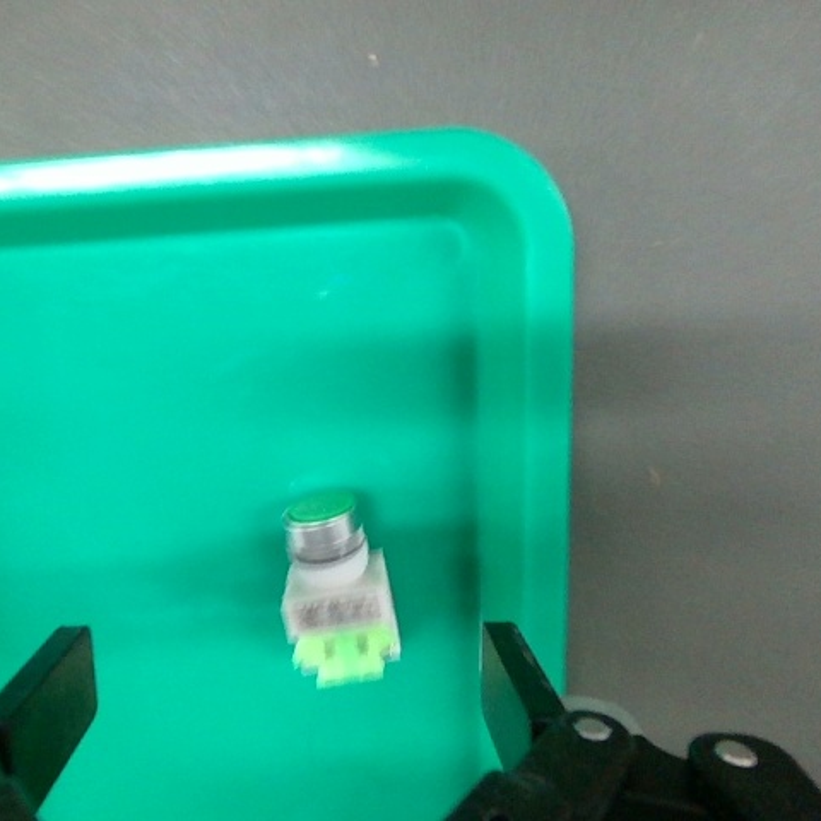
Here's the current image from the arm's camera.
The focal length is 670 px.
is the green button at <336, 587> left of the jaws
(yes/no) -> No
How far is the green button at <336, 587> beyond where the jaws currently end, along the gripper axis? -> About 2.7 in
